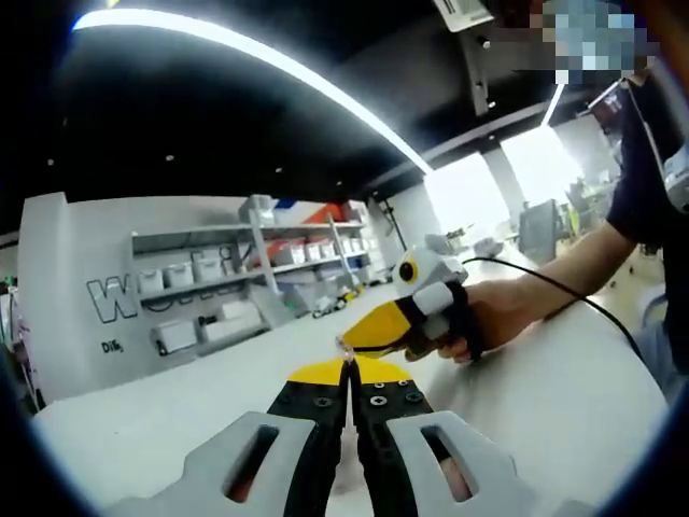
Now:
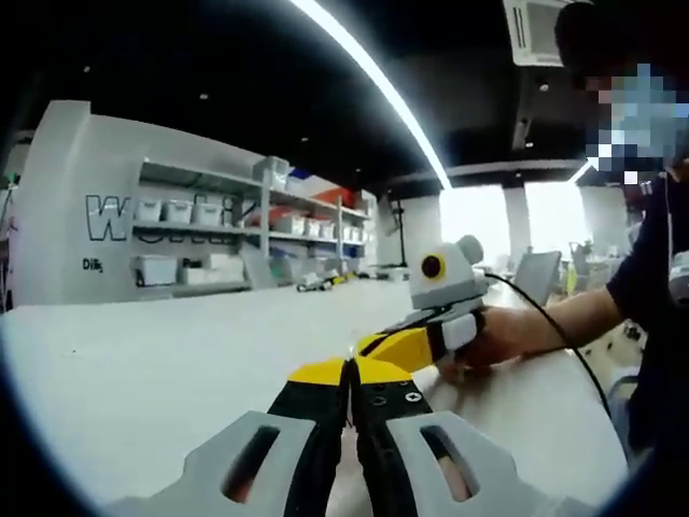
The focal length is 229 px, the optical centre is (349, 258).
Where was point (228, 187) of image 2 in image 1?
[220, 238]
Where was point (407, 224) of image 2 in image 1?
[401, 220]
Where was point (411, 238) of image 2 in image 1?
[409, 232]
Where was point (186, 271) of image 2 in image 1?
[205, 329]
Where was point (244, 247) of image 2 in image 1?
[253, 289]
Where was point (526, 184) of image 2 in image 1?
[502, 143]
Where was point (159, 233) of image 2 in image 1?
[168, 299]
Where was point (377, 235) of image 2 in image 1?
[377, 239]
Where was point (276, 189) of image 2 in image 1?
[265, 225]
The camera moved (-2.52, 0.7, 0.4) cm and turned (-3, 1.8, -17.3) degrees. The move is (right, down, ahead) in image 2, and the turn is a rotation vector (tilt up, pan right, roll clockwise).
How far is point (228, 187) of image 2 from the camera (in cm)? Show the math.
In image 1: (220, 238)
Lens distortion: too large to triangulate
Estimated depth ≈ 230.2 cm
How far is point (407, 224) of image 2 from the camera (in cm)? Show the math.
In image 1: (401, 220)
Lens distortion: small
Corrected for the turn = (401, 220) rotated by (3, -1.8, 17.3) degrees = (405, 224)
Parallax in x = 405 - 407 = -2 px, too small to triangulate
Estimated depth ≈ 519.2 cm
